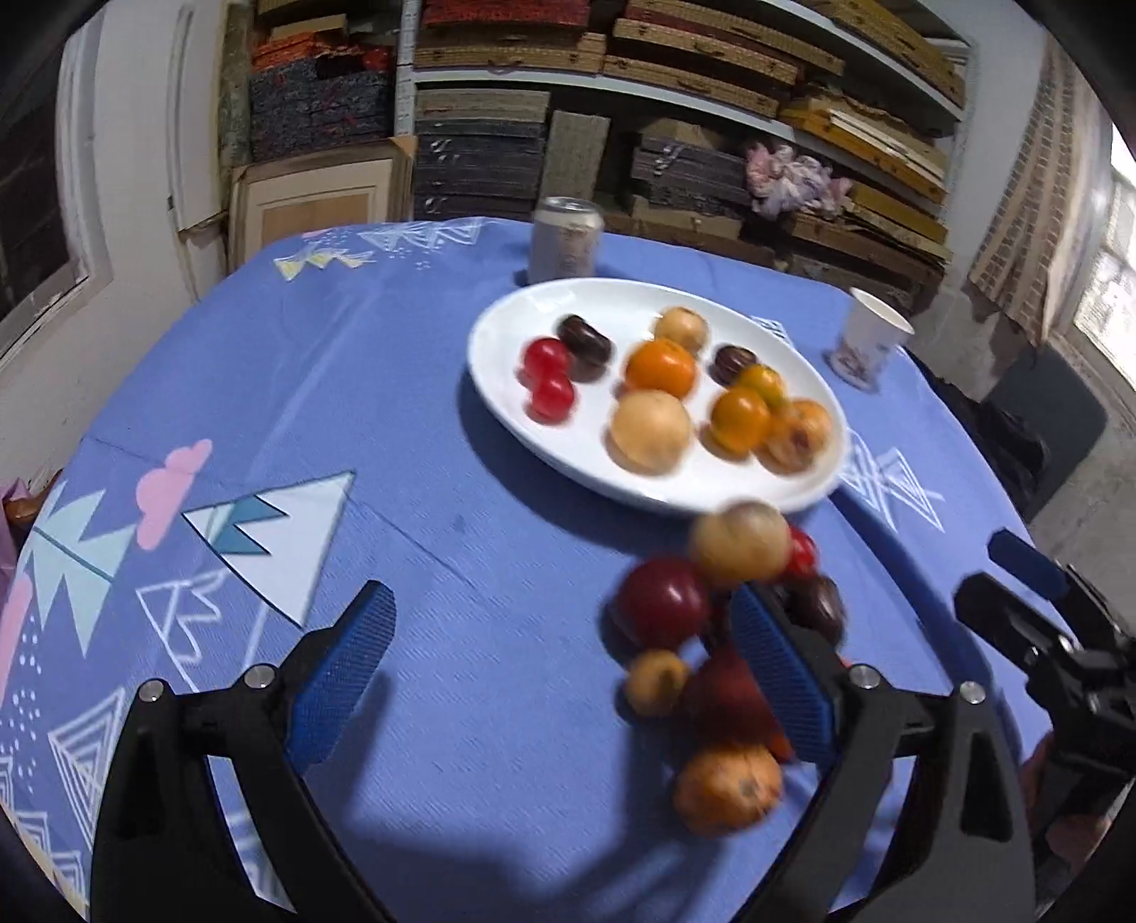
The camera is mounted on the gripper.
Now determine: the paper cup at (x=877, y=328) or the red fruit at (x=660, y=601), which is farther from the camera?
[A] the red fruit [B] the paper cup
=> B
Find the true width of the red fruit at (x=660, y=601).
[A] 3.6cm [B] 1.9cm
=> A
